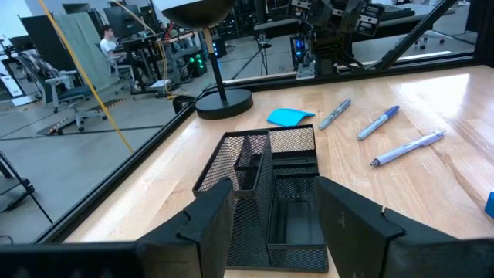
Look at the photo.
### Distance between end-effector fingertips and the silver pen at (431, 138) (cm)? No need to be exact. Don't use digits.
thirty-seven centimetres

### What is the separation between the fingertips and the organizer at (265, 157) (cm)? No need to be exact. Don't use digits.
sixteen centimetres

